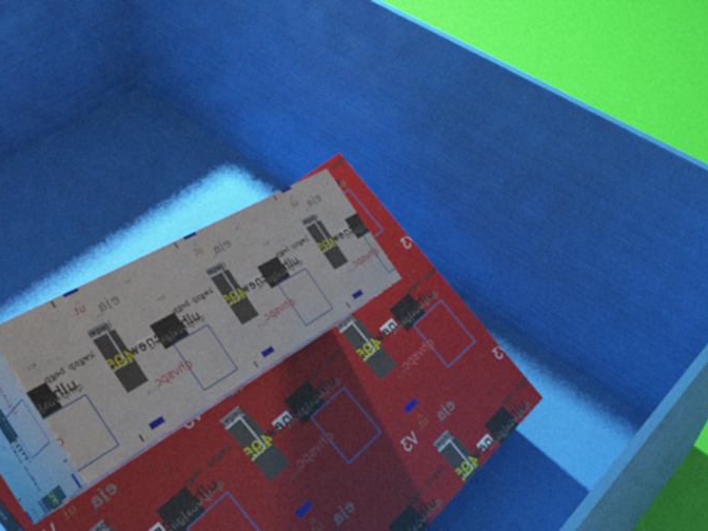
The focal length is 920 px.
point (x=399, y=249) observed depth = 59.9 cm
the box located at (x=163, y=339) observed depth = 40.9 cm
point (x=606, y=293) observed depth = 61.0 cm
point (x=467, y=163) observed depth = 63.4 cm
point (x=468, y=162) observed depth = 63.3 cm
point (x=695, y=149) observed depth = 86.3 cm
